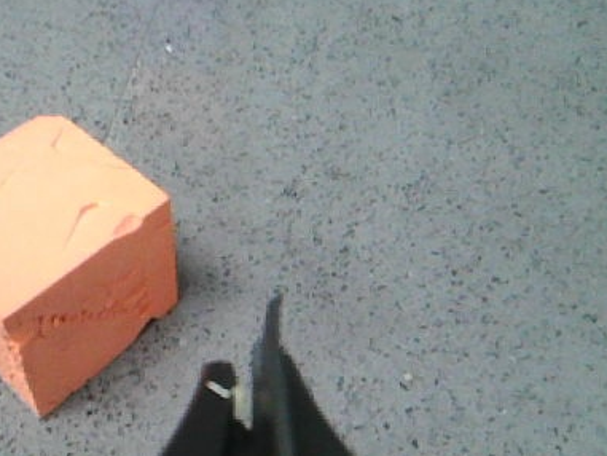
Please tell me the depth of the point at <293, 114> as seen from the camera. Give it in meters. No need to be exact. 0.36 m
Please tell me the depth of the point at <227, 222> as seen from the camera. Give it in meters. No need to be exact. 0.31 m
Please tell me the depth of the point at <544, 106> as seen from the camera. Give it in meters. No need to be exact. 0.37 m
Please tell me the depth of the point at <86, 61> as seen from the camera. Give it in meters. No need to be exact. 0.37 m
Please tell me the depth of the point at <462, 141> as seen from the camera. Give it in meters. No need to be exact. 0.35 m
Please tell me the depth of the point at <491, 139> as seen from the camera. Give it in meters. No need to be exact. 0.36 m
